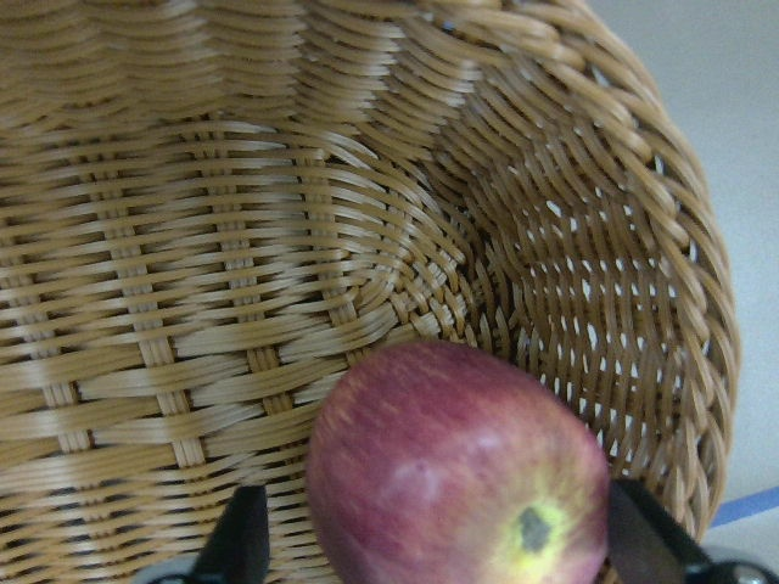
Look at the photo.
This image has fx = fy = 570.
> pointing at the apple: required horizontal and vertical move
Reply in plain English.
4 mm right and 13 mm up.
